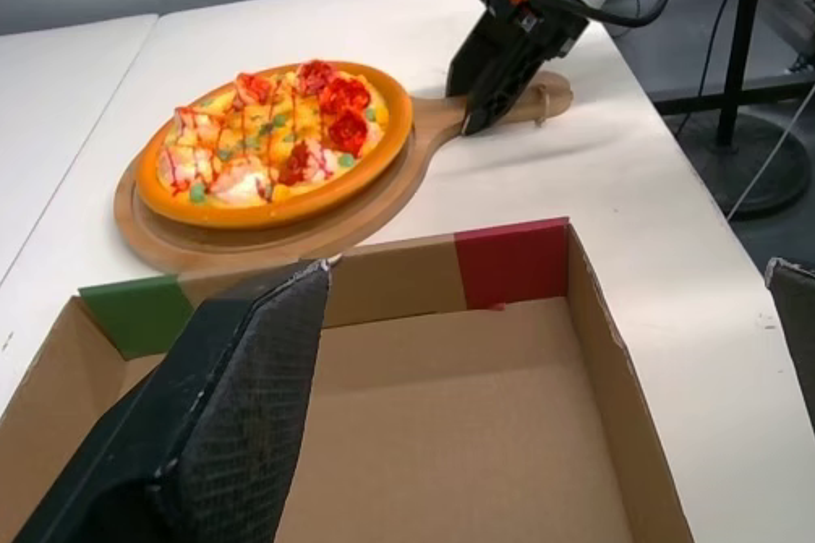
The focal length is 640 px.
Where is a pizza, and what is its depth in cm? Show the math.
Location: (274, 136)
Opposite edges: (156, 156), (387, 115)
Size in pixels = √((387 − 156)² + (156 − 115)²) = 235 px
True size ≈ 13.9 cm
Depth = focal length × true size ÷ size in pixels = 640 × 13.9 ÷ 235 = 37.9 cm
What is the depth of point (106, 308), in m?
0.272
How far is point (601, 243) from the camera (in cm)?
32.9
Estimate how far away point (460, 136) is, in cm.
41.0
